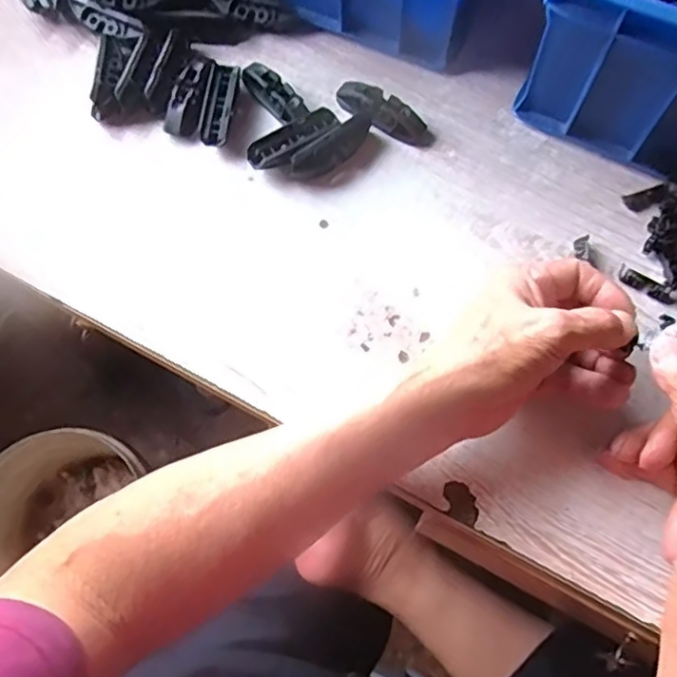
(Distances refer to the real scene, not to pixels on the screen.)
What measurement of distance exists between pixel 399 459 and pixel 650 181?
28.6 centimetres

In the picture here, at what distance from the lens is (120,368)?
116.5cm

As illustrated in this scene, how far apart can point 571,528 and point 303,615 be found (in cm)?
24.5

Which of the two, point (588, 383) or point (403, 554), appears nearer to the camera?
point (588, 383)

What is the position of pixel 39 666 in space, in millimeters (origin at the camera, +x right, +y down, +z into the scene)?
(-129, 141, 269)

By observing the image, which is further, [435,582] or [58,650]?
[435,582]

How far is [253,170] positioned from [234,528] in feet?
0.846

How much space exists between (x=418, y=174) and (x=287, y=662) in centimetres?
37.4

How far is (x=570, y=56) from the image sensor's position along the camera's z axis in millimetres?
403

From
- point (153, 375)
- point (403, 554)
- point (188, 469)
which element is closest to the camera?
point (188, 469)

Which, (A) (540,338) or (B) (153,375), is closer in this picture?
(A) (540,338)

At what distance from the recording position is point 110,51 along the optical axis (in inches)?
18.60

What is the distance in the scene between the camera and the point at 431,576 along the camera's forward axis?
541 millimetres

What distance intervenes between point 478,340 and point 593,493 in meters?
0.134

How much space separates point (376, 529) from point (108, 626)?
10.67 inches

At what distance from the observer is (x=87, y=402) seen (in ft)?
3.895

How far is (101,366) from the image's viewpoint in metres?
1.164

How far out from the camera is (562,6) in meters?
0.377

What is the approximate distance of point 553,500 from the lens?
14.87 inches

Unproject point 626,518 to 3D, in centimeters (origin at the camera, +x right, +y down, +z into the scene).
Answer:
(17.1, 10.7, 37.0)

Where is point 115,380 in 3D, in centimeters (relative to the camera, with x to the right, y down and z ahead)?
(-41.9, 7.9, 117.2)

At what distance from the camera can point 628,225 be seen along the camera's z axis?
43.9cm

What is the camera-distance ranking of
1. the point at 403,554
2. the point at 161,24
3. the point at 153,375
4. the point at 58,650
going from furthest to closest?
the point at 153,375, the point at 403,554, the point at 161,24, the point at 58,650
